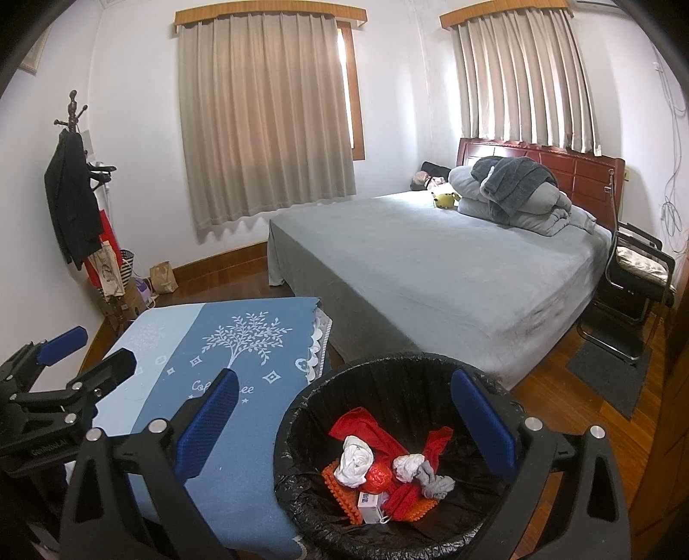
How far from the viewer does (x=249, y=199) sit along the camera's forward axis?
2.075 meters

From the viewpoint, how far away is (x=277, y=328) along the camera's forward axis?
22.12 inches

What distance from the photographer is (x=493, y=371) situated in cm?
56.4

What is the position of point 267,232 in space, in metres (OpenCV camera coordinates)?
(-0.733, -0.568, 2.369)

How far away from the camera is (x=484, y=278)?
0.747 metres

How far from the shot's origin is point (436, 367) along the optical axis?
1.330ft

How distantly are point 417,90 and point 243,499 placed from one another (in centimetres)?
360.1

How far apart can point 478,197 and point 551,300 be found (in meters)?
0.913

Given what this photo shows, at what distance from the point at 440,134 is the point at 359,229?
7.475 ft

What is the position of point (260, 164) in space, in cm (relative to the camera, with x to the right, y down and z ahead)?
(-73.1, -111.0, 200.2)

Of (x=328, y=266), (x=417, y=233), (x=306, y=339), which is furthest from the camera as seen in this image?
(x=417, y=233)

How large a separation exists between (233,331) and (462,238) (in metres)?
1.016

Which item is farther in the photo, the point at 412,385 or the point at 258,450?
the point at 412,385

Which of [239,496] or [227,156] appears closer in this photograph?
[239,496]

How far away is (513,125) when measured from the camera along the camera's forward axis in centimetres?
168.6

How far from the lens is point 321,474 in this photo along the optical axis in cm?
30.4

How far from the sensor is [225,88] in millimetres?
1549

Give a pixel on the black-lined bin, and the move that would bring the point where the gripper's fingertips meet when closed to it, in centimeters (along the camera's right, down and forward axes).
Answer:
(302, 431), offset (-6.2, 15.8, 20.5)
